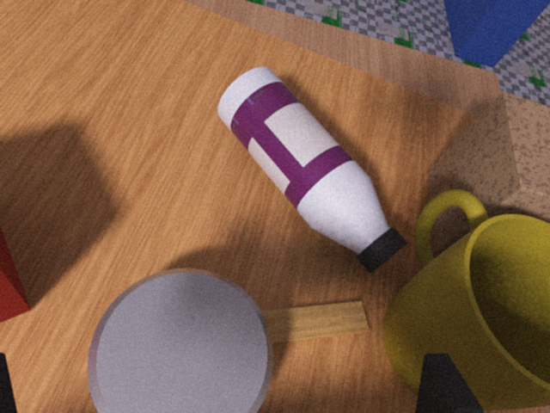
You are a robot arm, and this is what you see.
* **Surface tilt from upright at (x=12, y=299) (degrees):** 0°
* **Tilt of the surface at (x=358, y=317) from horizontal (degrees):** 0°
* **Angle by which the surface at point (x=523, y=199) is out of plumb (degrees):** 0°
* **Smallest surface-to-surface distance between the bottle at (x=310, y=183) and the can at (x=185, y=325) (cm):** 6.6 cm
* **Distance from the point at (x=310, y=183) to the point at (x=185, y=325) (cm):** 11.0 cm
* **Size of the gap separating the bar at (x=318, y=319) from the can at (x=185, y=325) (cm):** 0.5 cm
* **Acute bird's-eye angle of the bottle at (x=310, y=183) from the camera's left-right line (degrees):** 51°
